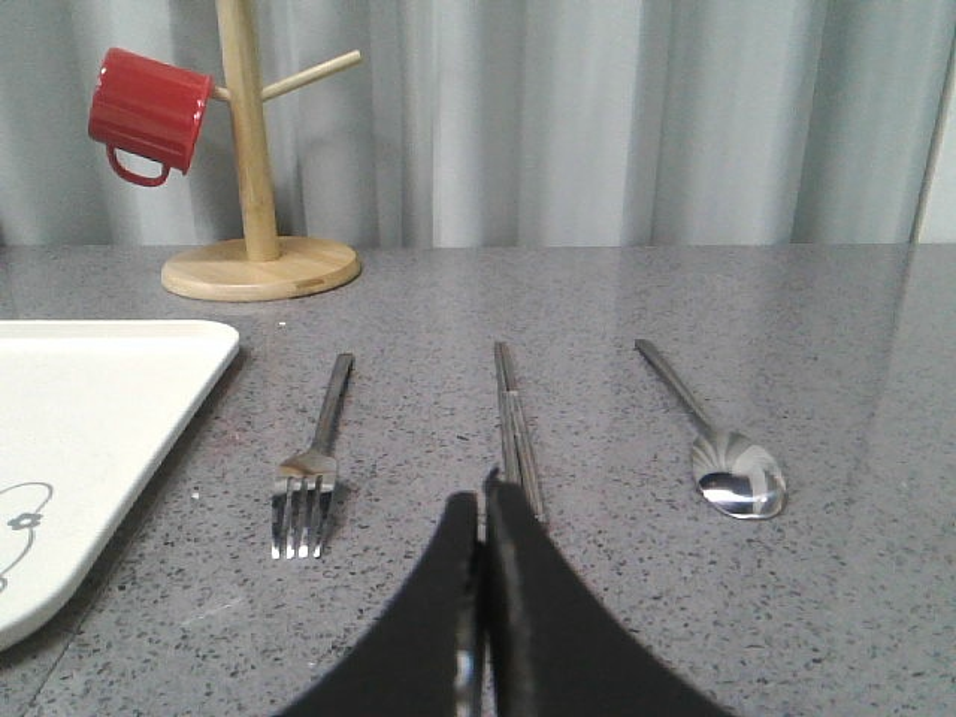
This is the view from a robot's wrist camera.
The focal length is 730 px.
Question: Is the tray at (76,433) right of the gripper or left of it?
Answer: Left.

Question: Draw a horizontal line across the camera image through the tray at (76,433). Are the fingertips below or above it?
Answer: Below.

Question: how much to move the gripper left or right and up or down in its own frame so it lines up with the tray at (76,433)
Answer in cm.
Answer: Left 19.0cm and down 9.2cm.

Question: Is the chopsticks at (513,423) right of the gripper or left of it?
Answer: Right.

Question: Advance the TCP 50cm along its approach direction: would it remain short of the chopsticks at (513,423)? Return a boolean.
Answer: False

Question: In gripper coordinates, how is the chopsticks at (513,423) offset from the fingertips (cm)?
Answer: Right 1.5cm, down 9.4cm and forward 22.6cm.

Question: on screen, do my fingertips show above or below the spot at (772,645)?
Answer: Above.

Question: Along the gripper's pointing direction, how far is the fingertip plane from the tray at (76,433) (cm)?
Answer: 21.1cm.

